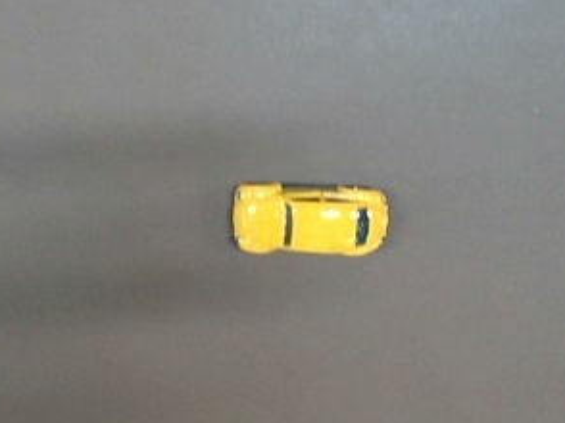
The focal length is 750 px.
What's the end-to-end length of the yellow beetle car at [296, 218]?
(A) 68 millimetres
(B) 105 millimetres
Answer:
(B) 105 millimetres
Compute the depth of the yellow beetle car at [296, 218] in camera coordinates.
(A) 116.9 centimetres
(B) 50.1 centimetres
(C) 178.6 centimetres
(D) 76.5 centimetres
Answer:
(B) 50.1 centimetres
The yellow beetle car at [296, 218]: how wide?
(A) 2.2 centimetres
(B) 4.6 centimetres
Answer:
(B) 4.6 centimetres
